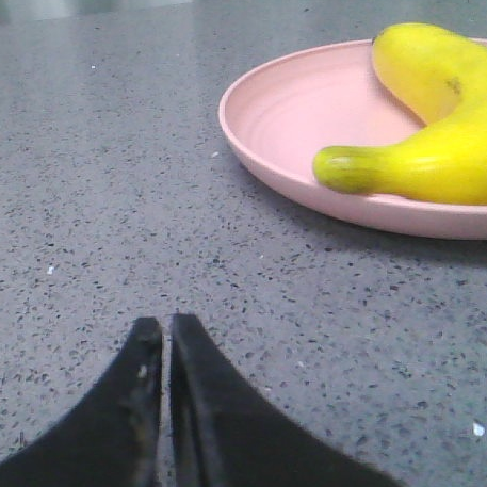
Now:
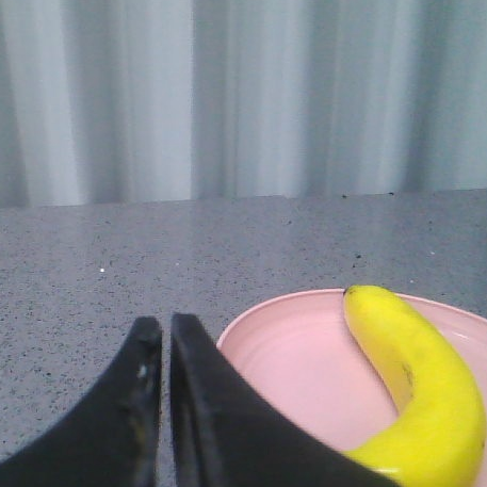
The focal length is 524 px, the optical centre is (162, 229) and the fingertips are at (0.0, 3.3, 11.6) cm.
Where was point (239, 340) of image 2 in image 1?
[244, 103]
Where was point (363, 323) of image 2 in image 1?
[398, 58]
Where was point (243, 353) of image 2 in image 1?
[249, 118]
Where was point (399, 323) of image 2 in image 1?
[443, 44]
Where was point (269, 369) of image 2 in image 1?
[280, 130]
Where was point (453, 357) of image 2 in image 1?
out of view
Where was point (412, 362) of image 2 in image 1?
[461, 74]
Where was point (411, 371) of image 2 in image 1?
[459, 81]
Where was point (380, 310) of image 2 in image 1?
[421, 38]
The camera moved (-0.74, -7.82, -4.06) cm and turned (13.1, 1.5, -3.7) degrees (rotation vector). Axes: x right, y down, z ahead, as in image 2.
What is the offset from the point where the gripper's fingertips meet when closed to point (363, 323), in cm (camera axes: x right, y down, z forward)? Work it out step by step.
Match in image 1: (398, 58)
Lens distortion: small
With the camera's turn undone = (398, 58) rotated by (-13.1, -1.5, 3.7) degrees = (378, 199)
Shift in y = 199 − 323 = -124 px
Pixels from centre = 199 − 229 = -30 px
Depth = (focal length × move down − pixels from centre × move ahead) / shift = (524 × (-7.82) − (-30) × (-4.06)) / (-124) = (-4097.68 − 121.8) / (-124) = -4219.48 / (-124) = 34.0 cm
Right of the camera = (x − centre x) × depth / focal length = (363 − 162) × 34.0 / 524 = 13.0 cm
Down from the camera = (y − centre y) × depth / focal length = (323 − 229) × 34.0 / 524 = 6.1 cm
From the fingertips = (right, down, depth) − fingertips = (13.0, 6.1, 34.0) − (0.0, 3.3, 11.6) = (13.0, 2.8, 22.4) cm
Is that point where the fingertips would close? no
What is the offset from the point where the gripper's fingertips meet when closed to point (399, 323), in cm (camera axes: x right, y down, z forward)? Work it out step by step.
Match in image 1: (443, 44)
Lens distortion: small
With the camera's turn undone = (443, 44) rotated by (-13.1, -1.5, 3.7) degrees = (420, 189)
Shift in y = 189 − 323 = -134 px
Pixels from centre = 189 − 229 = -40 px
Depth = (focal length × move down − pixels from centre × move ahead) / shift = (524 × (-7.82) − (-40) × (-4.06)) / (-134) = (-4097.68 − 162.4) / (-134) = -4260.08 / (-134) = 31.8 cm
Right of the camera ≈ 14.2 cm
Down from the camera ≈ 5.7 cm
From the fingertips = (right, down, depth) − fingertips = (14.2, 5.7, 31.8) − (0.0, 3.3, 11.6) = (14.2, 2.4, 20.2) cm
Is that point where the fingertips would close? no
